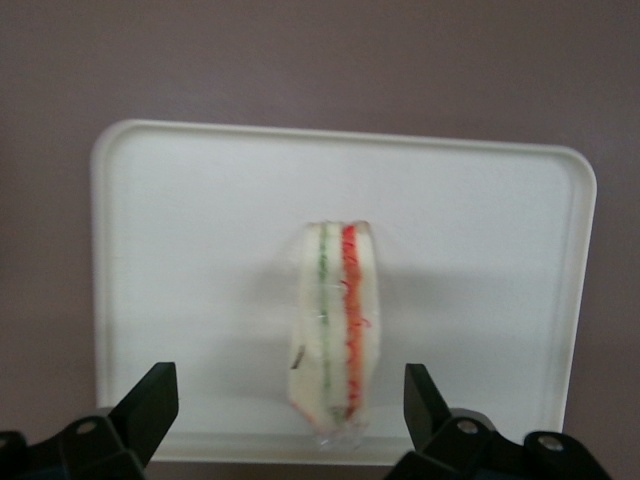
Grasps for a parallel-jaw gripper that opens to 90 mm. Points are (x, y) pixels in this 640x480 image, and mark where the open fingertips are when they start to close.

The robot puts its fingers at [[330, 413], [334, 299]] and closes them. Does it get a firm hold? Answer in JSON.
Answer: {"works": false, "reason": "too_narrow"}

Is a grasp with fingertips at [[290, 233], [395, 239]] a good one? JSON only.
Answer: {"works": false, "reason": "slips"}

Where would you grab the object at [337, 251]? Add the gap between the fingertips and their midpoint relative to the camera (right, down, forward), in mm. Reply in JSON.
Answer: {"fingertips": [[281, 320], [391, 331]], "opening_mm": 77, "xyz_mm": [10, 56, 268]}

